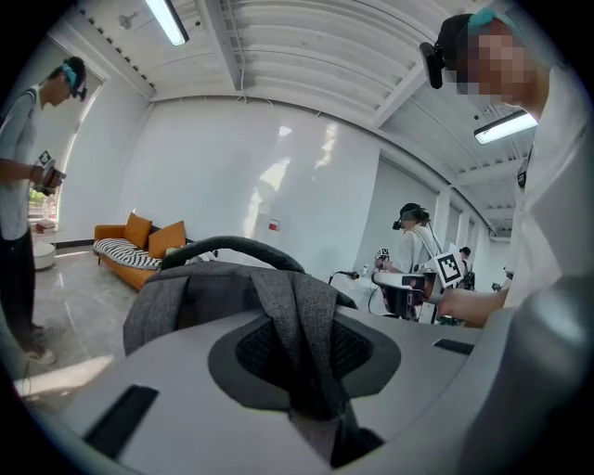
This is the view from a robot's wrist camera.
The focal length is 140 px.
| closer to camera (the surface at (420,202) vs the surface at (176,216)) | The surface at (176,216). |
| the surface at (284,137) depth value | 1.53 m. |
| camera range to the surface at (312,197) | 1.60 m. |
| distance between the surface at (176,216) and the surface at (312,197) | 1.74 m. |
